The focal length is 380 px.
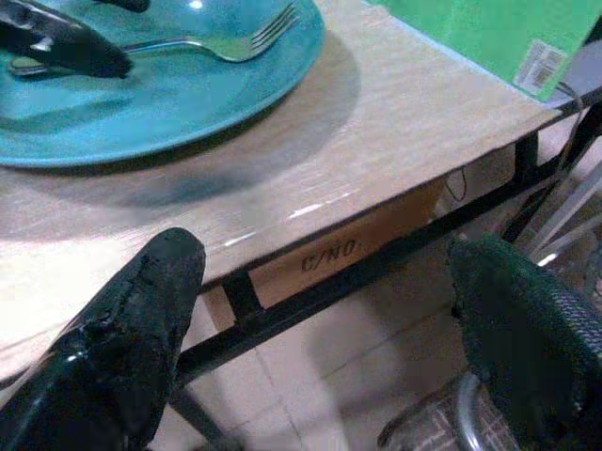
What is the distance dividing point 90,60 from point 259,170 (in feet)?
0.345

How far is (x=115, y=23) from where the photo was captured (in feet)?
0.836

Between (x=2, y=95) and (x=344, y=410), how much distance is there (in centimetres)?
73.6

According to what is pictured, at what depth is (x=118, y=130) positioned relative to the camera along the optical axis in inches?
8.18

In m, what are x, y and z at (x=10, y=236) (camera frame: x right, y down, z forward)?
(-0.129, 0.007, 0.168)

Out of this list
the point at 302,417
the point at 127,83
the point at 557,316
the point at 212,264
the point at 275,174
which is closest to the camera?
the point at 557,316

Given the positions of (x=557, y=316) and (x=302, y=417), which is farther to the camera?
(x=302, y=417)

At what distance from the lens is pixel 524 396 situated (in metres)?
0.070

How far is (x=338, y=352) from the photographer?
0.805m

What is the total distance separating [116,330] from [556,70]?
9.41 inches

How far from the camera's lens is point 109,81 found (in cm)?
23.0

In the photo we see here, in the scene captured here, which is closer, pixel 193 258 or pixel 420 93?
pixel 193 258

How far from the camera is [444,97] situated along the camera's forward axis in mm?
230

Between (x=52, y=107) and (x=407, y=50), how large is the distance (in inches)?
8.99

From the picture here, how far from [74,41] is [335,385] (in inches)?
29.23

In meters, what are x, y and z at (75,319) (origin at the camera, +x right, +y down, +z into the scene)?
(-0.037, 0.016, 0.062)

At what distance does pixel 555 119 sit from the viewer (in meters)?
0.223

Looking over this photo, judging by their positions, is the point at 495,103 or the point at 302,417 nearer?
the point at 495,103

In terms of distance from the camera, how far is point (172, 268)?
81 mm

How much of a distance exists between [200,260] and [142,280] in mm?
24

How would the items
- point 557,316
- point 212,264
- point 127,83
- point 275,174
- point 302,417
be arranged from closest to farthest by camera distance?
point 557,316 → point 212,264 → point 275,174 → point 127,83 → point 302,417

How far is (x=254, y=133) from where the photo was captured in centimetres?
20.7

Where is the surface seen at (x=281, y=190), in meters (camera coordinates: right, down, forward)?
(-0.009, -0.015, 0.183)
